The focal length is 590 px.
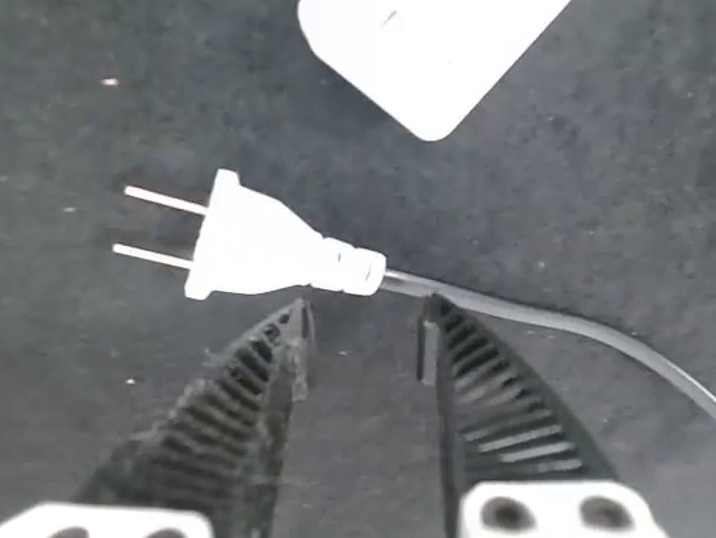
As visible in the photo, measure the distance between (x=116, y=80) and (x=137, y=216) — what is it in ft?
0.092

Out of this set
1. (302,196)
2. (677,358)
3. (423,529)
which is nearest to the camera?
(302,196)

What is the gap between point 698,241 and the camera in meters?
0.160

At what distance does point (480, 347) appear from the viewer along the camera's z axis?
112mm

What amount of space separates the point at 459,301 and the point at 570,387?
60mm

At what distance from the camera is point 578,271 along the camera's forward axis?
0.157m

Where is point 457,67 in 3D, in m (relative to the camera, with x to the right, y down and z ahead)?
(0.016, -0.033, 0.095)

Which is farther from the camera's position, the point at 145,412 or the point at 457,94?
the point at 145,412

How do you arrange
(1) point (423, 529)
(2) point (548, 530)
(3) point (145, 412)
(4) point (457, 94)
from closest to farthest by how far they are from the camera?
(2) point (548, 530)
(4) point (457, 94)
(3) point (145, 412)
(1) point (423, 529)

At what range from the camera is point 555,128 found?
0.129 m

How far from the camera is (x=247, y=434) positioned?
94mm

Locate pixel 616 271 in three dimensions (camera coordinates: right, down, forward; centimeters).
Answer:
(7.0, 0.1, 16.0)

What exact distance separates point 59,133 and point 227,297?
0.050 meters

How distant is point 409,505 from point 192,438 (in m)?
0.136

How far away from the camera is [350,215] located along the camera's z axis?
5.19 inches

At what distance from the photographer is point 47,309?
0.426 feet

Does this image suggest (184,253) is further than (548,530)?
Yes

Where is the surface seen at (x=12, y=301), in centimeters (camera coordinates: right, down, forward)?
(-7.2, 0.7, 12.7)

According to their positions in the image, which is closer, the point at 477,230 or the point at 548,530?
the point at 548,530

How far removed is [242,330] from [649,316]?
0.117m

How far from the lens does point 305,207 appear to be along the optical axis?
12.8 cm

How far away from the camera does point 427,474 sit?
0.199 metres

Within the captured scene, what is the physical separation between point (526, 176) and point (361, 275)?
44 millimetres
